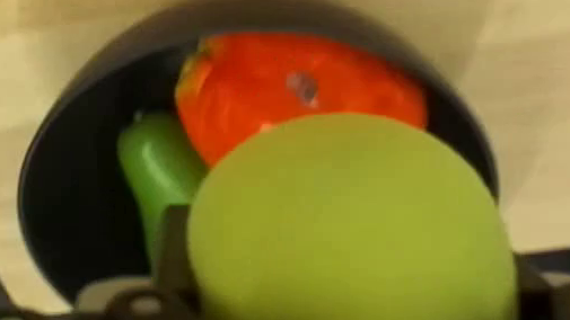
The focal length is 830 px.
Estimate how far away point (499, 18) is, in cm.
29.6
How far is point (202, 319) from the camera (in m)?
0.130
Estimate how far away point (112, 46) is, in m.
0.279
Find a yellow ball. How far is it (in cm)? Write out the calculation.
Location: (350, 256)
Edge pixels: (198, 280), (515, 280)
Size in pixels = 515 - 198 = 317 px
Physical size: about 4.9 cm
Distance = focal length * physical size / size in pixels = 830 * 4.9 / 317 = 12.8 cm
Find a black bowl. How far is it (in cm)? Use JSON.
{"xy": [79, 216], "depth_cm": 30.9}
